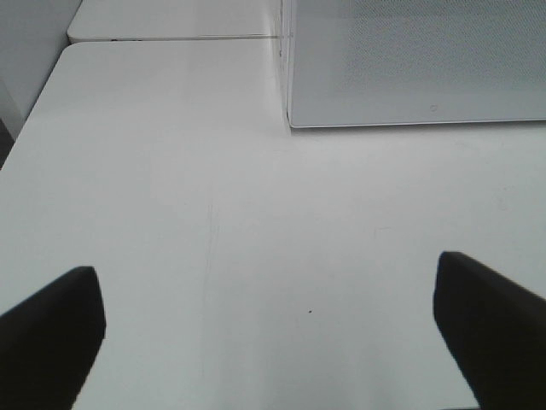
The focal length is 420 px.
- How deep is the microwave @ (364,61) relative to the fingertips, in the gripper's pointing direction?
Options: 60.1 cm | 37.4 cm | 96.5 cm
- 37.4 cm
- Where does the microwave sit laterally compared with the fingertips?
Options: right 10.7 cm | left 10.7 cm
- right 10.7 cm
